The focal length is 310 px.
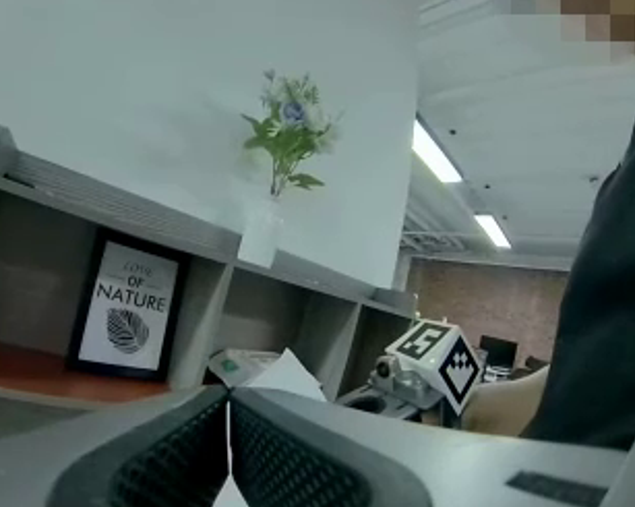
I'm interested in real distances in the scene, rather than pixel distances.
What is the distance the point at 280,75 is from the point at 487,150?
288.7 centimetres

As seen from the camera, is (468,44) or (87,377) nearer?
(87,377)

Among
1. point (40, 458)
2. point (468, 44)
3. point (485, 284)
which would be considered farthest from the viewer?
point (485, 284)

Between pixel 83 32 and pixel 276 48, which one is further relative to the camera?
pixel 276 48

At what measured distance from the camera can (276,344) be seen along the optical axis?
65.3 cm

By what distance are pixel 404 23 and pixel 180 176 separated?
43.79 inches

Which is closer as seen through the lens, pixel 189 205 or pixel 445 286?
pixel 189 205

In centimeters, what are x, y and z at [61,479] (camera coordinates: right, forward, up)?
(-4.6, 4.0, -4.6)

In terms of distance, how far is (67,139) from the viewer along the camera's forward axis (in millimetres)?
325

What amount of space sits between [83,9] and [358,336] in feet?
3.103

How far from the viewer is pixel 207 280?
0.420 metres

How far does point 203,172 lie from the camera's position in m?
0.496

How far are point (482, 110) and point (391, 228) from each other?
2.090 meters

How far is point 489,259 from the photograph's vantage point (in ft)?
16.854

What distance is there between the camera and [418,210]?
14.843 ft

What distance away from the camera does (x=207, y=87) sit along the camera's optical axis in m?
0.486

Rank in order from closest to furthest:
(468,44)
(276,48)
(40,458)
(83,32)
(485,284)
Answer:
(40,458), (83,32), (276,48), (468,44), (485,284)

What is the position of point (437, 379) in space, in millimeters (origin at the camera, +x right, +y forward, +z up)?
(122, 307, -124)

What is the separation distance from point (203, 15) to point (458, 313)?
5767mm

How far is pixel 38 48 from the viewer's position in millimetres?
272

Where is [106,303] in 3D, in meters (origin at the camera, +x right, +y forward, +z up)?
(-0.290, 0.369, -0.075)

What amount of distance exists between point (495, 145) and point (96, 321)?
330.3 cm

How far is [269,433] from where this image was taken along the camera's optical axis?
0.270 feet
